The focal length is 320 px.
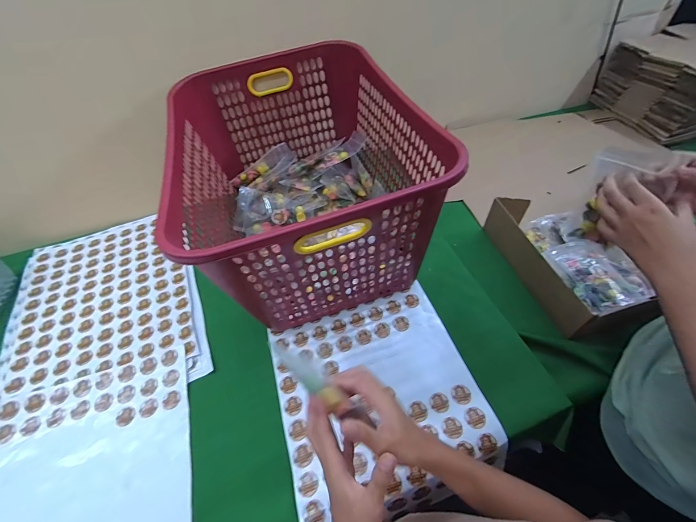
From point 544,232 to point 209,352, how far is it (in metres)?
0.795

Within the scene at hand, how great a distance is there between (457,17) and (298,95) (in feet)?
2.905

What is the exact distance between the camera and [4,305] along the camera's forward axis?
0.728m

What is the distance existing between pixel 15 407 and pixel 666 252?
1014mm

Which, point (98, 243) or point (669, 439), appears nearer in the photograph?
point (669, 439)

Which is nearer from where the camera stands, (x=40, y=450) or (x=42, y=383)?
(x=40, y=450)

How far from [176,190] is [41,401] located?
1.535 ft

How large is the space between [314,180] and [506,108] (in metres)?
0.839

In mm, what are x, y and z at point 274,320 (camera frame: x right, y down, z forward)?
(-144, 117, 628)

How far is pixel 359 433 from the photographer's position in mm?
306

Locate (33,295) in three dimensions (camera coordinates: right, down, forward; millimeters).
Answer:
(-730, 80, 747)

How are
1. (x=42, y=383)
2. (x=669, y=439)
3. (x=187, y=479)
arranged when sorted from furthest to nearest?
(x=42, y=383)
(x=187, y=479)
(x=669, y=439)

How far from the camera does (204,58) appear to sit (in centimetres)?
65.9

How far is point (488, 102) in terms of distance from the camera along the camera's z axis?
1.227m

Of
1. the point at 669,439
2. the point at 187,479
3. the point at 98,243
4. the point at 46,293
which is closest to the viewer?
the point at 669,439

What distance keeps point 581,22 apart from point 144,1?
3.663ft

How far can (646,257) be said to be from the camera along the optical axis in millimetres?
391

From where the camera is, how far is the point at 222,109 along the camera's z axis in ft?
2.461

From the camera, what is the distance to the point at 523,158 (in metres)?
1.173

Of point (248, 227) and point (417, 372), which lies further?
point (248, 227)

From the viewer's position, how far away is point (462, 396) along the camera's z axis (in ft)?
1.758

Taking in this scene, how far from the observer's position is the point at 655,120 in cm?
98.6

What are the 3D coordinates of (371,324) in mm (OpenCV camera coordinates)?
(45, 125, 633)
